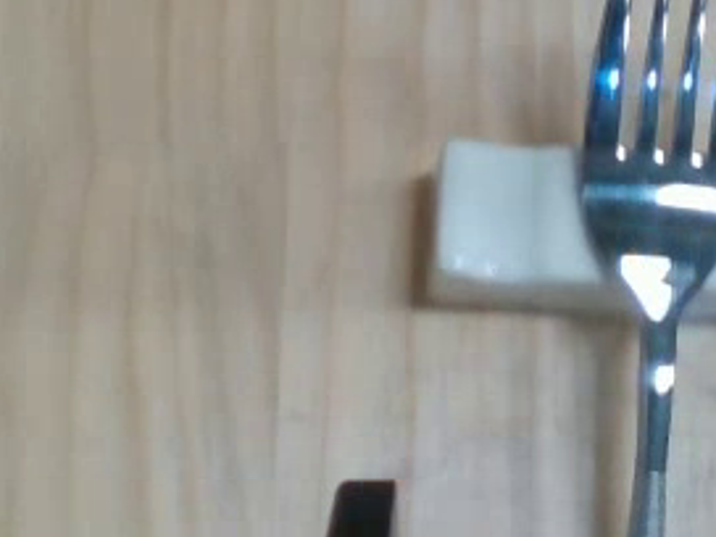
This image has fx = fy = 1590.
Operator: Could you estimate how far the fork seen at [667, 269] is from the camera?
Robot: About 12.6in
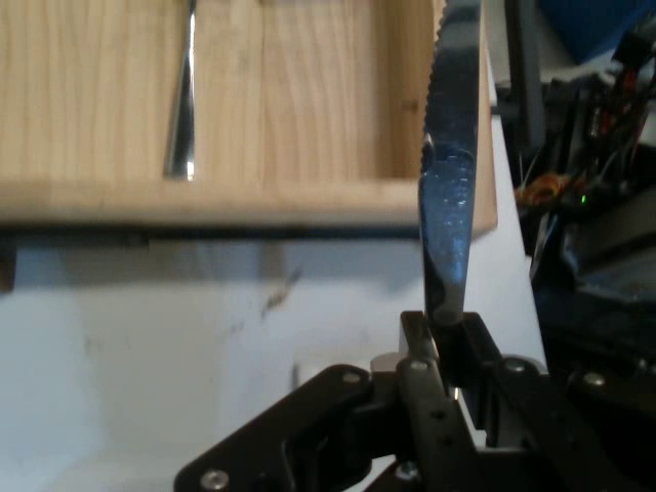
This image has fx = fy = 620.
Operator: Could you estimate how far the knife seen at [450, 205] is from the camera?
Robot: About 6.7in
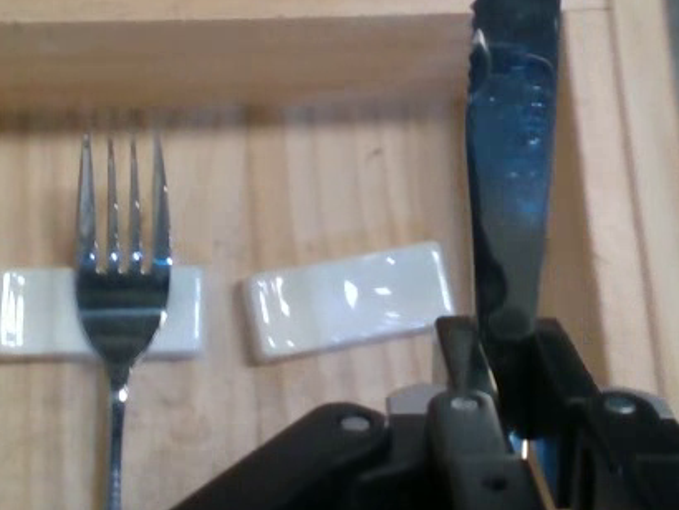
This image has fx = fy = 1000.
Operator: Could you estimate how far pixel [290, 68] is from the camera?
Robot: About 14.1in
